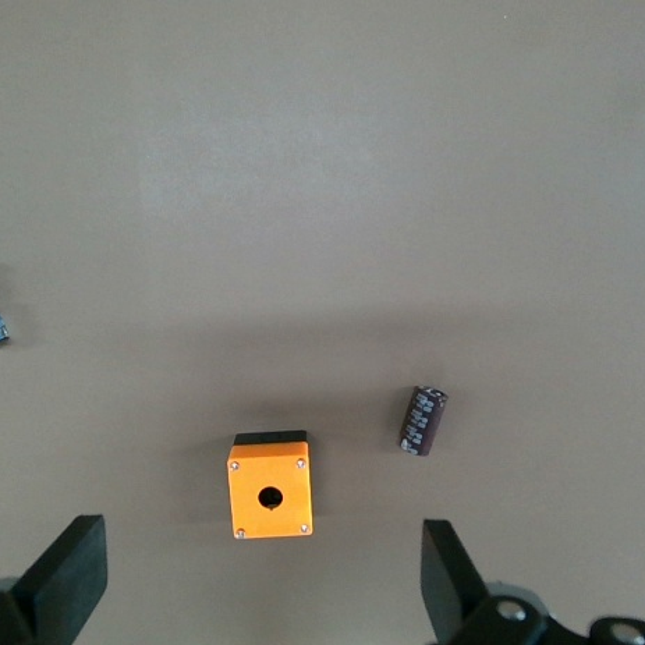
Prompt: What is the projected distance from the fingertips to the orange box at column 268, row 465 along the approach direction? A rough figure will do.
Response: 30 cm.

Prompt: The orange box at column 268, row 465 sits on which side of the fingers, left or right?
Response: Left.

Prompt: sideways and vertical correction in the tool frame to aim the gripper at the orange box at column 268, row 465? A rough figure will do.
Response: Left: 2 cm / down: 9 cm.

